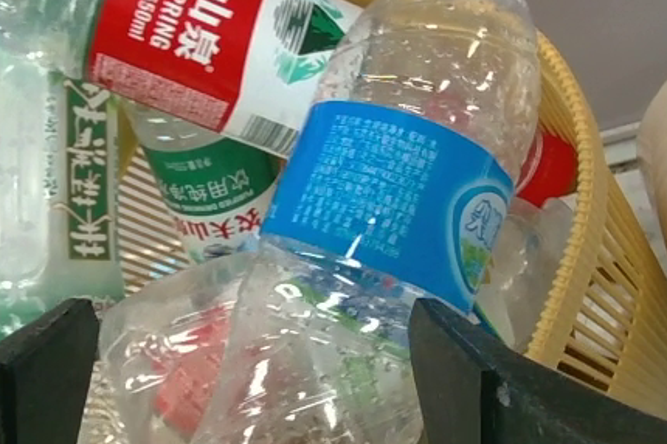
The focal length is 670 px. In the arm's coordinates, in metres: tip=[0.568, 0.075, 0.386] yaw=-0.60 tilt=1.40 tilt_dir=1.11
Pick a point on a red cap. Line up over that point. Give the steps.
Red cap: pixel (551, 190)
Where the gripper would land: (305, 331)
Error right in the image ≈ 0.041 m
Error up in the image ≈ 0.064 m
Image right, in the arm's axes = (cos(yaw), sin(yaw)) = (cos(-0.60), sin(-0.60)) = (0.825, -0.565)
Image up, in the arm's axes = (-sin(yaw), cos(yaw)) = (0.565, 0.825)
Move = error right × image right + error up × image up = 0.041 × (0.825, -0.565) + 0.064 × (0.565, 0.825) = (0.070, 0.030) m
Target = tip + move = (0.568, 0.075) + (0.070, 0.030) = (0.638, 0.105) m
Distance to move = √(0.070² + 0.030²) = 0.076 m
Already lined up (within 0.02 m)? 0.076 ≥ 0.02, so no
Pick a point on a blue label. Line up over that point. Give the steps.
Blue label: pixel (396, 191)
Where the gripper would land: (305, 331)
Error right in the image ≈ 0.030 m
Error up in the image ≈ 0.028 m
Image right, in the arm's axes = (cos(yaw), sin(yaw)) = (cos(-0.60), sin(-0.60)) = (0.825, -0.565)
Image up, in the arm's axes = (-sin(yaw), cos(yaw)) = (0.565, 0.825)
Move = error right × image right + error up × image up = 0.030 × (0.825, -0.565) + 0.028 × (0.565, 0.825) = (0.041, 0.006) m
Target = tip + move = (0.568, 0.075) + (0.041, 0.006) = (0.609, 0.081) m
Distance to move = √(0.041² + 0.006²) = 0.041 m
Already lined up (within 0.02 m)? 0.041 ≥ 0.02, so no
